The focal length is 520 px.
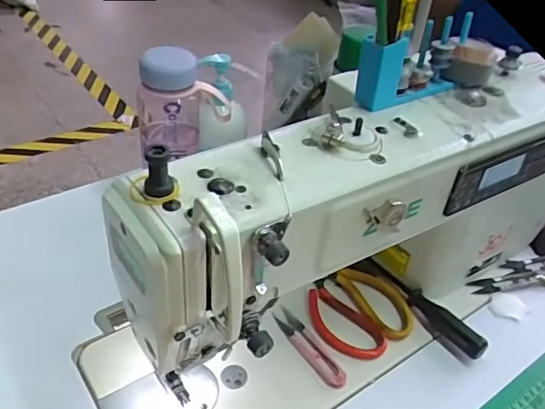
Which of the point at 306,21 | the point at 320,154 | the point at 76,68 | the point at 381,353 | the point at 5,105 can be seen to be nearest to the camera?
the point at 320,154

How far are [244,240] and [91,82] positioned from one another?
244.2 centimetres

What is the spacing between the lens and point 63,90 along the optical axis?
7.987 feet

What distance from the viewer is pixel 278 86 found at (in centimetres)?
72.2

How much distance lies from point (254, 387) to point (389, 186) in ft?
0.75

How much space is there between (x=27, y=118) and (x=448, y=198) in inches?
85.28

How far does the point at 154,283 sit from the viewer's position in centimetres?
31.4

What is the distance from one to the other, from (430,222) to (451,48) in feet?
0.52

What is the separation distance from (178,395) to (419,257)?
0.903 feet

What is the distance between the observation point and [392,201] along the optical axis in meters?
0.39

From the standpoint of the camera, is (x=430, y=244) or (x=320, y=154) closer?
(x=320, y=154)

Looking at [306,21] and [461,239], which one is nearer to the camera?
[461,239]

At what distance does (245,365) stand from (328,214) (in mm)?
202

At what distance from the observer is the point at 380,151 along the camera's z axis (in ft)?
1.29

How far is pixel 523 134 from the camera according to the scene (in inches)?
17.52

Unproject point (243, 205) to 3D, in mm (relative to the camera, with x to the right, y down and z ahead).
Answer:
(-19, 1, 331)

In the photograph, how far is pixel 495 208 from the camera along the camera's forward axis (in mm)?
501

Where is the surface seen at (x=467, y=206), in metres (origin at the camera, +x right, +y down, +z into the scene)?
(0.174, 0.002, 0.464)

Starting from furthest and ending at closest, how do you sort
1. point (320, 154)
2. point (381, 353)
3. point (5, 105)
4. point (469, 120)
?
point (5, 105)
point (381, 353)
point (469, 120)
point (320, 154)

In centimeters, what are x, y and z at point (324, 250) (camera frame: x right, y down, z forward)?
(3.8, 3.4, 38.1)

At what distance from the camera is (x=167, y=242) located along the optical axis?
0.988ft

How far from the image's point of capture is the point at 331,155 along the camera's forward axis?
1.256 feet

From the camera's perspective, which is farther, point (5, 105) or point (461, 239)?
point (5, 105)
